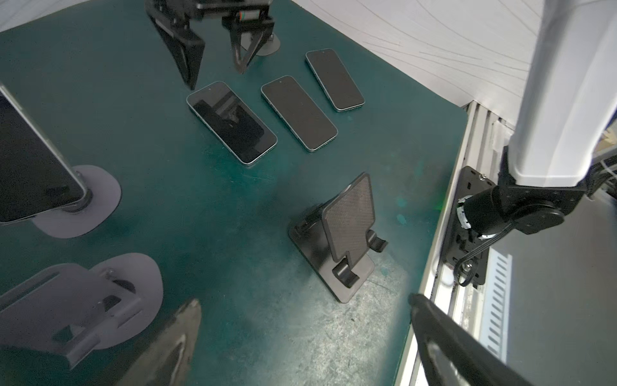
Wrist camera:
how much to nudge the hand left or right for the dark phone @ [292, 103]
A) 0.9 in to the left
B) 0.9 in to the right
A) 0.9 in to the left

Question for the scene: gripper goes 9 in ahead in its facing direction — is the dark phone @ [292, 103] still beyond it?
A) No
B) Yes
B) Yes

